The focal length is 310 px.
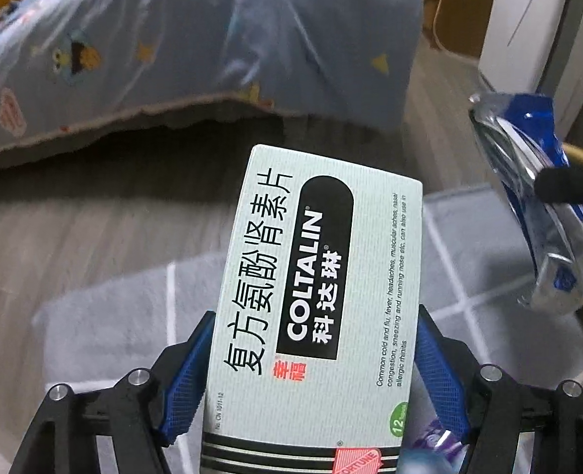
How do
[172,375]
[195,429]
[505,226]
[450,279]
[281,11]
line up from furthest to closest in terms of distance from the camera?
[281,11] → [505,226] → [450,279] → [195,429] → [172,375]

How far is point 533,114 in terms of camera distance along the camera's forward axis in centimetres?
15.0

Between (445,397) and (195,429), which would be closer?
(445,397)

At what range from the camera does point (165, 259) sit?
549mm

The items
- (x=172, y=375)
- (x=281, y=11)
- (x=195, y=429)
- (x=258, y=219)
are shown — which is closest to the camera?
(x=172, y=375)

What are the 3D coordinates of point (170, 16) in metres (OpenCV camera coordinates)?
(-0.203, -0.350, 0.372)

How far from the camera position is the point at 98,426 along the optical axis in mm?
59

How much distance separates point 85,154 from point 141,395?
3.215ft

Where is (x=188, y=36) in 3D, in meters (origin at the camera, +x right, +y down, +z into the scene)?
(-0.171, -0.317, 0.395)

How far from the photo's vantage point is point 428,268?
0.812 ft

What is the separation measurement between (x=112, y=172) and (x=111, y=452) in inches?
28.44

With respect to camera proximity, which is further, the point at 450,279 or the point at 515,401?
the point at 450,279

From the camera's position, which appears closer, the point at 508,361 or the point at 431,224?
the point at 508,361

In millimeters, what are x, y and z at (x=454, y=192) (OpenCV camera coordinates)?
(173, -48, 291)

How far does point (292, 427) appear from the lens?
0.086 meters

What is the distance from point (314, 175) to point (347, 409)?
8.3 centimetres

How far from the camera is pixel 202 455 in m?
0.080

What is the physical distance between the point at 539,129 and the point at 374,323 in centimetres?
18.3

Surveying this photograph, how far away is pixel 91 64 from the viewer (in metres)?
0.435

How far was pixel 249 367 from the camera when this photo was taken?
90 millimetres

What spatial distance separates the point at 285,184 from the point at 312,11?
0.377 m

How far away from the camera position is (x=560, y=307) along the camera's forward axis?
0.109 meters

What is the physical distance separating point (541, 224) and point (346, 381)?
5.00 inches
